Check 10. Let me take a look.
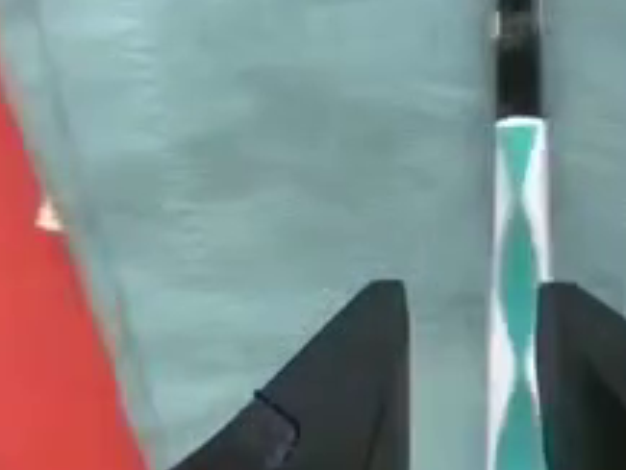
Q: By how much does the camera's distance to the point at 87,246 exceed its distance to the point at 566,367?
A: Around 5.9 centimetres deeper.
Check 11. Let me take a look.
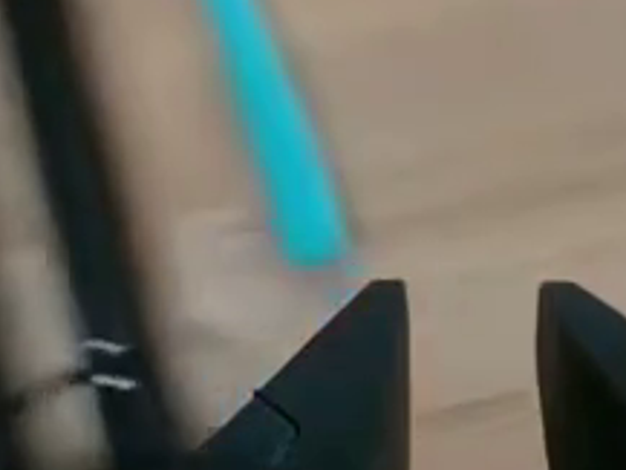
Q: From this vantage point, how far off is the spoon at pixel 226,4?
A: Roughly 29.8 centimetres.
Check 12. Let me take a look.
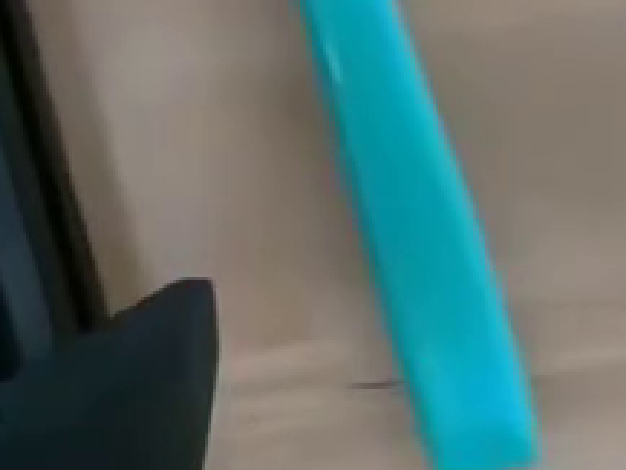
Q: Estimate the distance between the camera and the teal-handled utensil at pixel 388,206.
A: The teal-handled utensil at pixel 388,206 sits about 14.5 centimetres away.
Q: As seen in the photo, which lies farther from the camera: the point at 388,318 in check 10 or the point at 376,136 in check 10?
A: The point at 376,136 in check 10 is deeper.
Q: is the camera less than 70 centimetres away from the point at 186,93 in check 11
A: Yep
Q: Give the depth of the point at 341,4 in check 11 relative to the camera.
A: 29.4 centimetres from the camera.
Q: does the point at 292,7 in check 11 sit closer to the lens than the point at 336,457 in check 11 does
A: Nope
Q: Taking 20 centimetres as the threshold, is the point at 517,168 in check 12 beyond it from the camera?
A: Nope
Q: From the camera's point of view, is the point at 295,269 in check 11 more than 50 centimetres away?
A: Nope
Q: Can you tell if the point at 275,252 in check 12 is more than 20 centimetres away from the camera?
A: Nope
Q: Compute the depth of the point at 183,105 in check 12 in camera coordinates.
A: Estimated at 15.6 centimetres.
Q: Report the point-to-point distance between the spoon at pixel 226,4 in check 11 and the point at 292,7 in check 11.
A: Approximately 2.1 centimetres.
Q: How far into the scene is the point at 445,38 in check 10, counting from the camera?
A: Roughly 13.2 centimetres from the viewpoint.
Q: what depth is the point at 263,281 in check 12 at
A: Around 16.2 centimetres.
